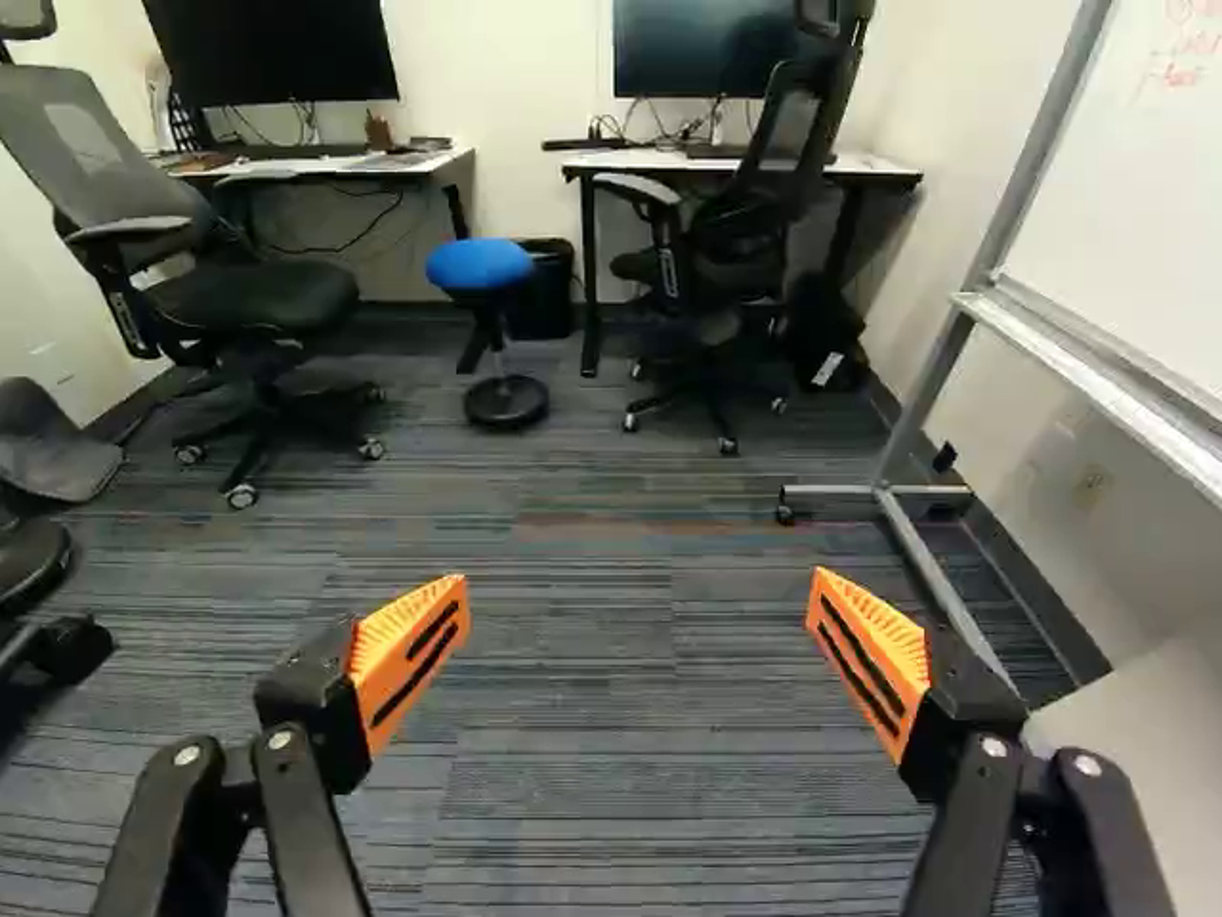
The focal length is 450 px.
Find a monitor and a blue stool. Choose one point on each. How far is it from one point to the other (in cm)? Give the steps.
Monitor: at (235, 52), depth ≈ 155.9 cm
Blue stool: at (482, 276), depth ≈ 130.7 cm
Gap across the image ≈ 137.3 cm
Depth gap = 155.9 − 130.7 = 25.2 cm
Straight-line distance = √(gap across the image² + depth gap²) = √(137.3² + 25.2²) = 139.6 cm
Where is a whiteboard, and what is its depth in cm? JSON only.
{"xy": [1117, 243], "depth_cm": 65.8}
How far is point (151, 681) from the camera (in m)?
0.98
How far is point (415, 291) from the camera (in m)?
2.37
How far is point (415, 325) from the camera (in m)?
2.42
